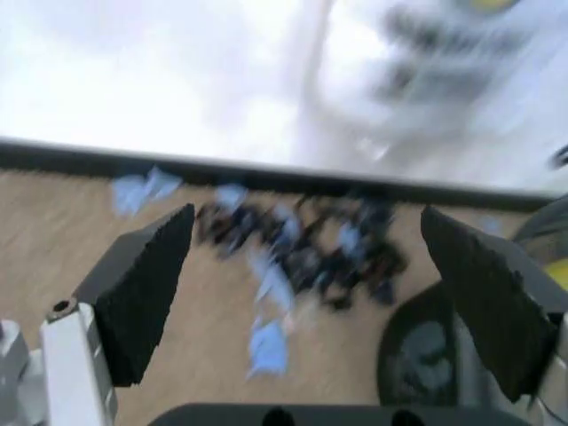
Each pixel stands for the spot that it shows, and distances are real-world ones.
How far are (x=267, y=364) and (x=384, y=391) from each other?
0.174 meters

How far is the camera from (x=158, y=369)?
38.6cm

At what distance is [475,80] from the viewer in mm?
341

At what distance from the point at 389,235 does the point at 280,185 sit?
0.734ft

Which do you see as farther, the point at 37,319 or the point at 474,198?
the point at 474,198

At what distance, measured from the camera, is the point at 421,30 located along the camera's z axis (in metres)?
0.281

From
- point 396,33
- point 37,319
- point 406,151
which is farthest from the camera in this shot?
point 406,151

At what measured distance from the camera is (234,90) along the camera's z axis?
1.302 feet

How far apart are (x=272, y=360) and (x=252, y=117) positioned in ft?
0.893

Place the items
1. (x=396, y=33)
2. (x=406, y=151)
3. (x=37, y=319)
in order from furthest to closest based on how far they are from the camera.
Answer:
(x=406, y=151) → (x=37, y=319) → (x=396, y=33)

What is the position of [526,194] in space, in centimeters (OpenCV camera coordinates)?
(53.5, -3.6, 63.1)

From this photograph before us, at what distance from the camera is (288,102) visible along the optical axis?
418mm

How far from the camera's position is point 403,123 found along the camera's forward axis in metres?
0.337

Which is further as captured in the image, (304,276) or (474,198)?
(474,198)

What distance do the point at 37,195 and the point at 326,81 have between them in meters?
0.461

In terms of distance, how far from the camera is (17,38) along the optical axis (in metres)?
0.332

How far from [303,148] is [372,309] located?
237mm

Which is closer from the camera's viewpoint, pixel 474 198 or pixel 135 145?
pixel 135 145

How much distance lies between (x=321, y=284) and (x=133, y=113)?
35.1 cm

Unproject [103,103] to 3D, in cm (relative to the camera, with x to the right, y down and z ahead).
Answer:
(-25.2, -11.8, 39.5)

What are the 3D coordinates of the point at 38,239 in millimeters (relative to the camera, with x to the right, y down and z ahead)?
(-365, 25, 421)

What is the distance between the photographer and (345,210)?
55.8 cm

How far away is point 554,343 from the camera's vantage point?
0.224ft
